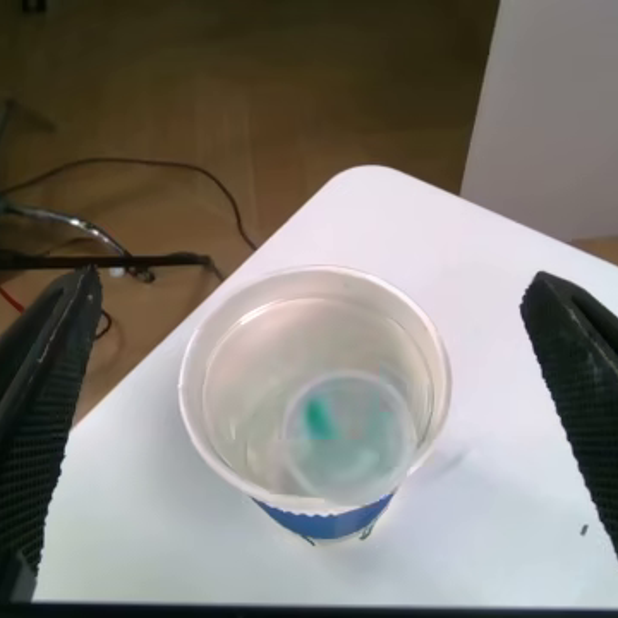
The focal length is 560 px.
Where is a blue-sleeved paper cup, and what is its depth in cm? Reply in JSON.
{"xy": [316, 325], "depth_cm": 17.9}
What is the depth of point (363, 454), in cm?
15.2
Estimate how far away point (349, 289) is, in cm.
17.6
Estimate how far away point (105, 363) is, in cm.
119.3
